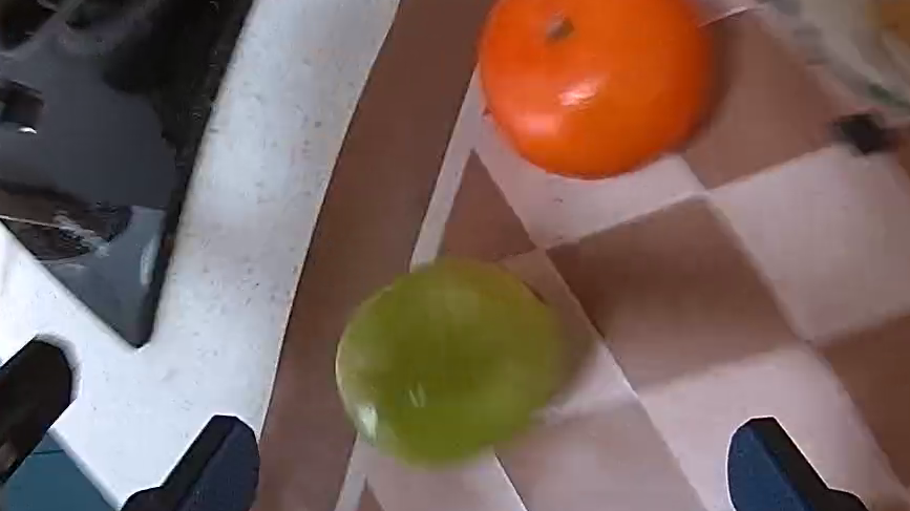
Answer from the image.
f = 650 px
Operator: Measured horizontally, which is nearer the left border of the photo: the bright orange at (591, 52) or the round green apple?
Robot: the round green apple
Operator: For a viewer looking at a mirror reflection of this photo, which item sits on the right-hand side, the bright orange at (591, 52) or the round green apple?
Robot: the round green apple
